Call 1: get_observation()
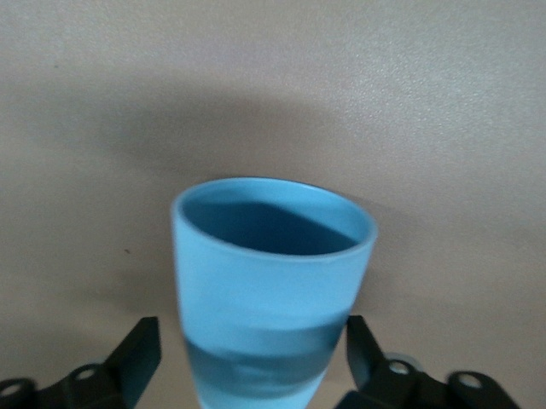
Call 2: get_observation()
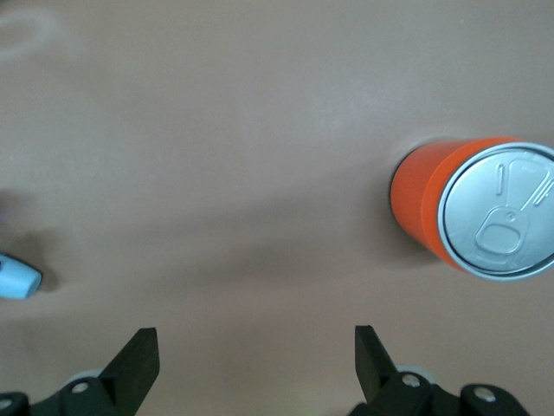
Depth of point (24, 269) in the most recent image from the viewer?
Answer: 66.0 centimeters
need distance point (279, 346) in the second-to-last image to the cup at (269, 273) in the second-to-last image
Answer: 3.3 centimeters
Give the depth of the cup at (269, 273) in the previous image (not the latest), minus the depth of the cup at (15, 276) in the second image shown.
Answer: -53.2 centimeters
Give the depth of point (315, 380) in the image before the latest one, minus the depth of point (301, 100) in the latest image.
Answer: -43.8 centimeters
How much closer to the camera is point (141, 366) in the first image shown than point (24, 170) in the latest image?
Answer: 52.5 centimeters
